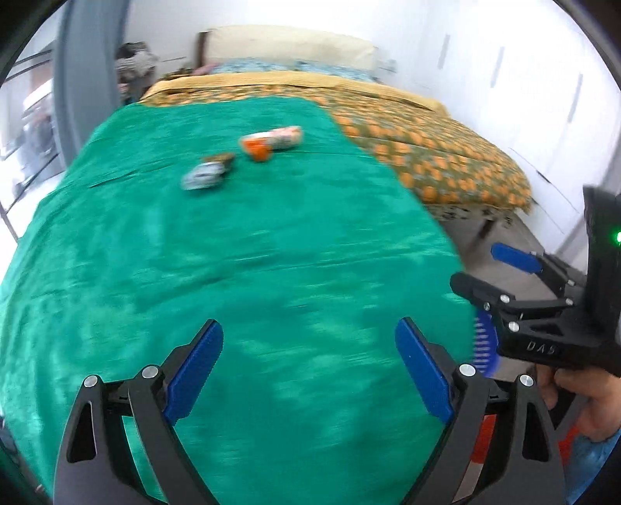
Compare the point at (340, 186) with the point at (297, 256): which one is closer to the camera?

point at (297, 256)

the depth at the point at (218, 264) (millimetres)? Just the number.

196

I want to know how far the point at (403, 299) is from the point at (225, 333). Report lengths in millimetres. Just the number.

150

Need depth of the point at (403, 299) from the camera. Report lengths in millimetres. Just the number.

199

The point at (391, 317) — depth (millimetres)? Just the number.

185

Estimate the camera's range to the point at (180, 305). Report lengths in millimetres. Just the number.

164

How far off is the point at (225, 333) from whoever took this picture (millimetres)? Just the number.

157

